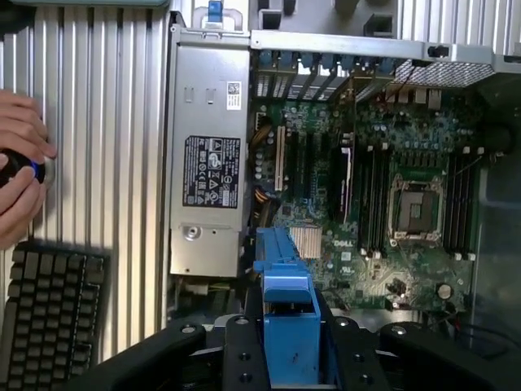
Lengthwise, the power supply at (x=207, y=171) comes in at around 21.6 cm.
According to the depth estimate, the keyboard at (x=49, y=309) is 42.9 cm from the camera.
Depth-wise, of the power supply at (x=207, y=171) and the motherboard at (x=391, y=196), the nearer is the power supply.
